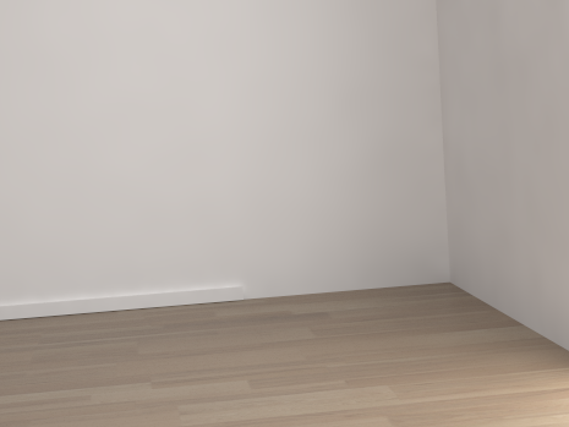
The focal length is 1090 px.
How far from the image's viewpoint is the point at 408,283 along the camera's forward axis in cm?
523

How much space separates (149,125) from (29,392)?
1.60m

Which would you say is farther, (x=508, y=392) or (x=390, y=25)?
(x=390, y=25)

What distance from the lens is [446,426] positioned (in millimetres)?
3149

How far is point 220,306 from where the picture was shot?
4.99 m

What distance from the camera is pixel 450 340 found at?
4.13 metres

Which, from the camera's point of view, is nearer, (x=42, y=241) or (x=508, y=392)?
(x=508, y=392)

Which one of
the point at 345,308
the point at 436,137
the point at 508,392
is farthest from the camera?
the point at 436,137

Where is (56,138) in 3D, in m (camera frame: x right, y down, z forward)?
(-1.03, -0.34, 4.91)

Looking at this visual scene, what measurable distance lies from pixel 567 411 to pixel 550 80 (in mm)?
1218

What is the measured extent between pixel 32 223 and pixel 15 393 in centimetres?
134

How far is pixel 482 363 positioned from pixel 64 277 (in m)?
2.08

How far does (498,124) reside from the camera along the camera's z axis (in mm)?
4392

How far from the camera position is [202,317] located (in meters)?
4.77

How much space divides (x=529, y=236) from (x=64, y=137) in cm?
212

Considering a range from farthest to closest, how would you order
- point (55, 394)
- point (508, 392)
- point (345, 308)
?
point (345, 308) > point (55, 394) > point (508, 392)

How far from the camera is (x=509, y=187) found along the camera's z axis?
4333 mm

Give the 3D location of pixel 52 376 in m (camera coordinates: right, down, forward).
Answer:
(-0.83, 0.58, 3.93)

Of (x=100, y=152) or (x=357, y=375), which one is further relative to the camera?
(x=100, y=152)

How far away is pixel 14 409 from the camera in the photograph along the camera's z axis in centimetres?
355

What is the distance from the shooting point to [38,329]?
471 centimetres

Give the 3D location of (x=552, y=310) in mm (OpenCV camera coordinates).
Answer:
(977, 349, 4005)

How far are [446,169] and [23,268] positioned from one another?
2.01 metres
